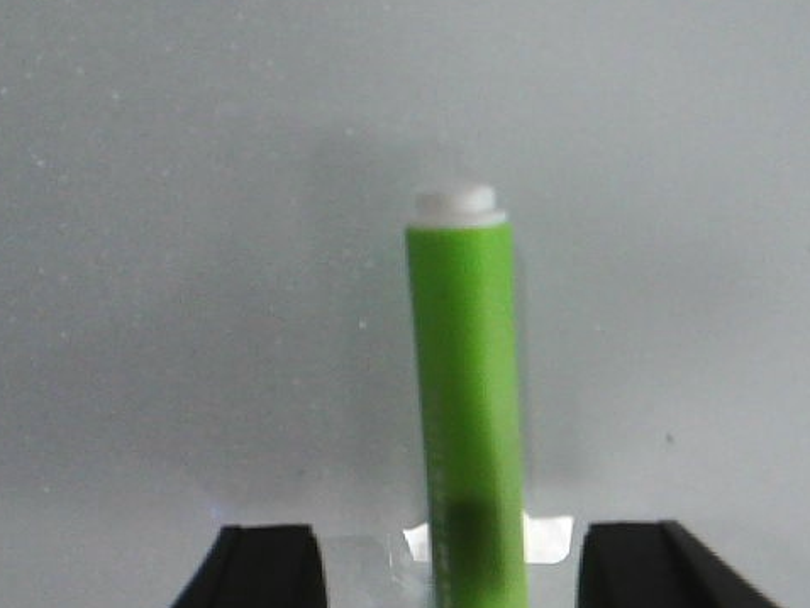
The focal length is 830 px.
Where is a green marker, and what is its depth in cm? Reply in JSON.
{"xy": [458, 236], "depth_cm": 11.5}
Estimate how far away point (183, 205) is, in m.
0.125
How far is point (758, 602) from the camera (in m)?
0.088
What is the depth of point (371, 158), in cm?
12.6
